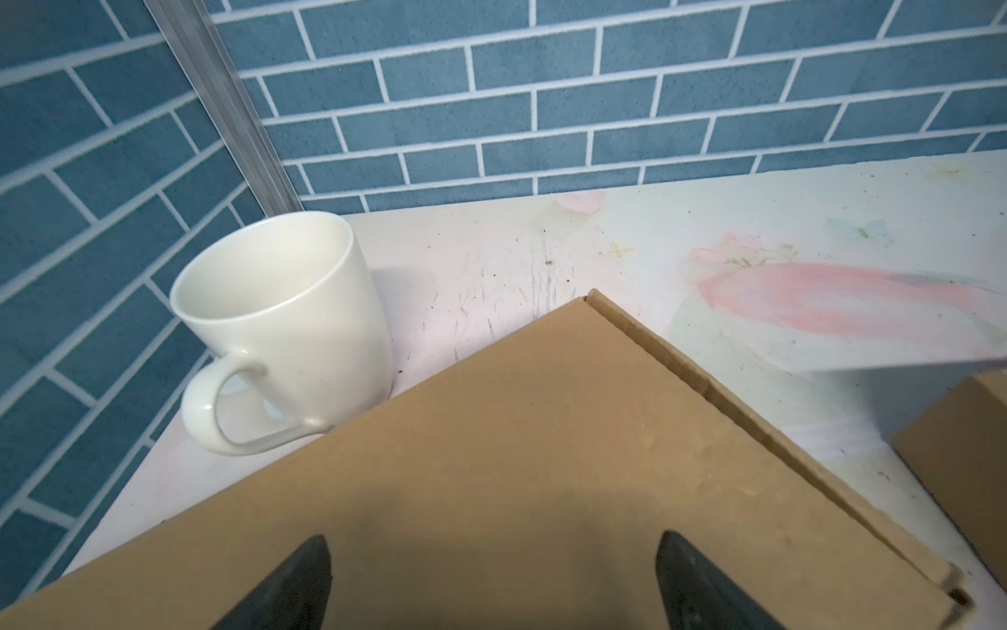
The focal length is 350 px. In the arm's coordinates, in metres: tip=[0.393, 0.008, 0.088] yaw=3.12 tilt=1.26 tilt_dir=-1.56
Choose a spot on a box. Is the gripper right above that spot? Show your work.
Box: pixel (494, 500)
Going straight down, the gripper lands at: (494, 579)
Error right in the picture ≈ 0.001 m
Error up in the picture ≈ 0.023 m
Picture right, in the arm's axes = (cos(yaw), sin(yaw)) = (cos(3.12), sin(3.12)) = (-1.000, 0.022)
Picture up, in the arm's axes = (-sin(yaw), cos(yaw)) = (-0.022, -1.000)
Move = error right × picture right + error up × picture up = 0.001 × (-1.000, 0.022) + 0.023 × (-0.022, -1.000) = (-0.002, -0.023) m
Goal = tip + move = (0.393, 0.008) + (-0.002, -0.023) = (0.391, -0.015) m
Distance to move = √((-0.002)² + (-0.023)²) = 0.023 m
Lined up (within 0.02 m)? 0.023 ≥ 0.02, so no
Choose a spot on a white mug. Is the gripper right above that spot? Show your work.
White mug: pixel (306, 296)
Going straight down, the gripper lands at: (494, 579)
Error right in the picture ≈ -0.072 m
Error up in the picture ≈ 0.084 m
Picture right, in the arm's axes = (cos(yaw), sin(yaw)) = (cos(3.12), sin(3.12)) = (-1.000, 0.022)
Picture up, in the arm's axes = (-sin(yaw), cos(yaw)) = (-0.022, -1.000)
Move = error right × picture right + error up × picture up = -0.072 × (-1.000, 0.022) + 0.084 × (-0.022, -1.000) = (0.070, -0.086) m
Goal = tip + move = (0.393, 0.008) + (0.070, -0.086) = (0.463, -0.078) m
Distance to move = √(0.070² + (-0.086)²) = 0.111 m
Lined up (within 0.02 m)? 0.111 ≥ 0.02, so no
